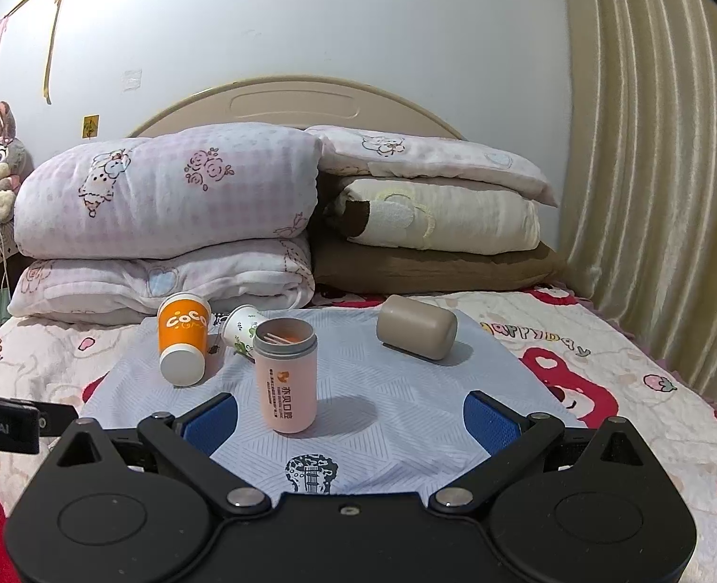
- Hey, which is nearer the camera, the pink canister @ (286, 375) or the headboard @ (292, 98)? Use a full sentence.
- In the depth comparison of the pink canister @ (286, 375) and the headboard @ (292, 98), the closer one is the pink canister.
- Tell me the distance from the camera to the beige cup @ (415, 332). Use a full sentence.
- The beige cup @ (415, 332) appears at a camera distance of 48.1 cm.
- Please tell me whether the point at (496, 367) or the bed @ (590, 346) is farther from the camera. Use a full sentence.
- Depth comparison of the point at (496, 367) and the bed @ (590, 346): the farther is the bed @ (590, 346).
- Is it more than 100 cm from the camera to the point at (558, 351)?
- no
- how much farther is the point at (535, 134) compared to the point at (412, 212)
Use a full sentence.
- Measured from the camera, the point at (535, 134) sits behind the point at (412, 212) by 46.5 cm.
- Which is nearer to us in this shot, the point at (420, 453) or the point at (208, 34)? Use a full sentence.
- The nearer to the camera, of the point at (420, 453) and the point at (208, 34), is the point at (420, 453).
- How far into the scene is the point at (110, 206), counting from the camera? Use a full sentence.
- From the lens, the point at (110, 206) is about 47.2 cm away.
